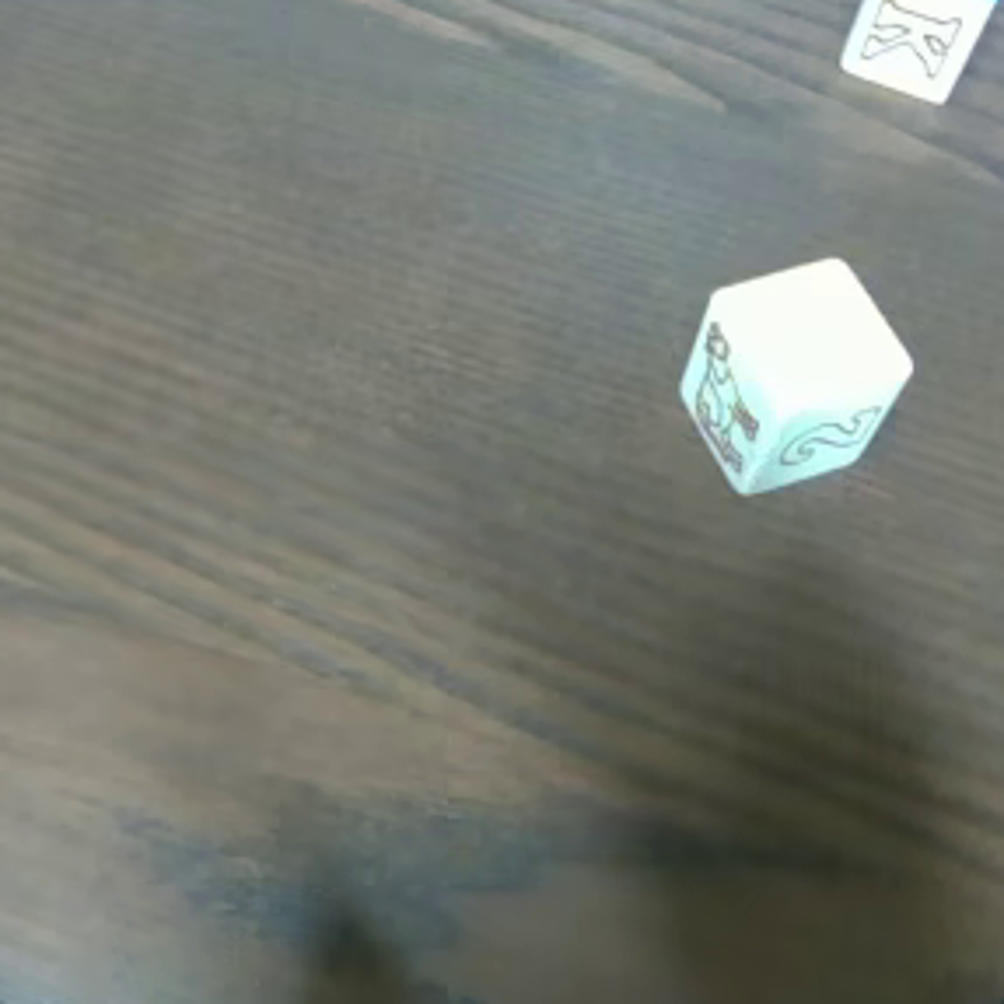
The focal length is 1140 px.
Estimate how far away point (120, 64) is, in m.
0.277
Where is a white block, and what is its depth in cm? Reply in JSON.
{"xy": [802, 362], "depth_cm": 20.8}
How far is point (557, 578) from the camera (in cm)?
22.0
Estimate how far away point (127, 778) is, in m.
0.198
